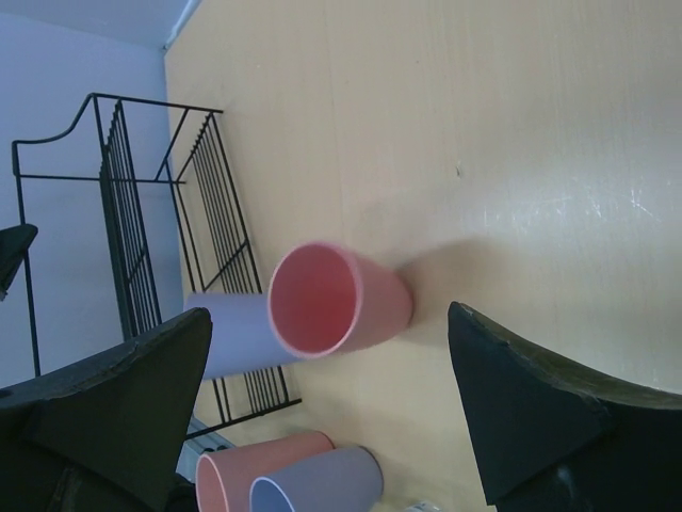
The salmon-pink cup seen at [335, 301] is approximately 11.0 centimetres in width.
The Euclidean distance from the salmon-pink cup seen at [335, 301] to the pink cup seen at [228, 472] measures 19.2 centimetres.
